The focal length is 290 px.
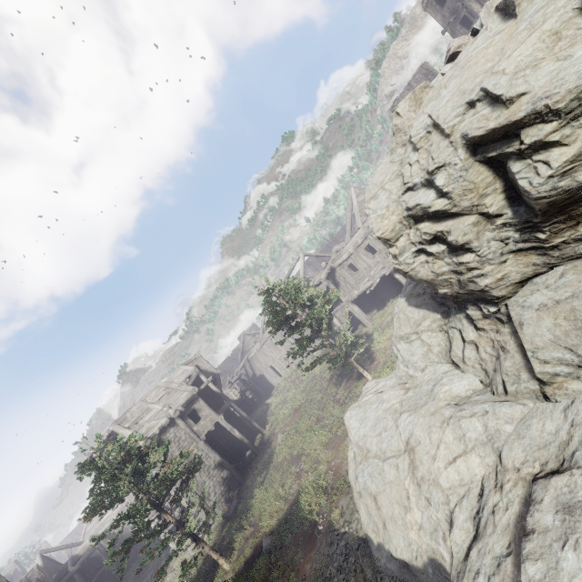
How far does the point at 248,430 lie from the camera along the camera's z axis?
28641 mm

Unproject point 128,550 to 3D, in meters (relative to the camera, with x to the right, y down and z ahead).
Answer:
(-7.13, 11.41, 12.79)

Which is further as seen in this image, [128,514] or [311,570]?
[128,514]

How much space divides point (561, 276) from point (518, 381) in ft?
6.60

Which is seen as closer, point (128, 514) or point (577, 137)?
point (577, 137)

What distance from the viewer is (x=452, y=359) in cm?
752

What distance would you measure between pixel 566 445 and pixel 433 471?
260 centimetres

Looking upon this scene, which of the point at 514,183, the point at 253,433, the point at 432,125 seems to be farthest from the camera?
the point at 253,433

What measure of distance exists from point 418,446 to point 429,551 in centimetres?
186

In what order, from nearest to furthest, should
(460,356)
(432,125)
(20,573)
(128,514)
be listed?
(432,125) → (460,356) → (128,514) → (20,573)

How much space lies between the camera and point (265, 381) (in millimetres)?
41469

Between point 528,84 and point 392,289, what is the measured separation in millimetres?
20100

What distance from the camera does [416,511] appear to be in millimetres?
6289

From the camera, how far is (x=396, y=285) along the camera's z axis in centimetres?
2278

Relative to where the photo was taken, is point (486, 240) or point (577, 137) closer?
point (577, 137)

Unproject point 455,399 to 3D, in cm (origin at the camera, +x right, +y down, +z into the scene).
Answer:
(376, 249, 666)

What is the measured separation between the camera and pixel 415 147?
6.40 m

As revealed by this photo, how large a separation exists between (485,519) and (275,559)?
991 centimetres

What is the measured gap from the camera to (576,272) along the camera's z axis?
15.5 ft

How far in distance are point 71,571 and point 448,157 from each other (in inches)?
1826

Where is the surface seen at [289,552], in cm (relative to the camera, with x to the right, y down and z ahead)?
(-5, 956, 1064)

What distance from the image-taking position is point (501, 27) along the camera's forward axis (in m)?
4.78

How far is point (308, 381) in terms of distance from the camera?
26969mm
